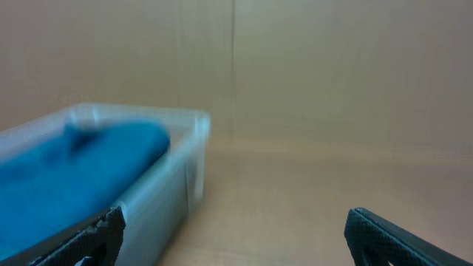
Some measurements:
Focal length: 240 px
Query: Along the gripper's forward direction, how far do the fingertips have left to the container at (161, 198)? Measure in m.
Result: 0.160 m.
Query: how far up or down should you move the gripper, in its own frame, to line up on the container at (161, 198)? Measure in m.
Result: Down: 0.124 m.
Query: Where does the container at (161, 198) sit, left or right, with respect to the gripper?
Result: Left.
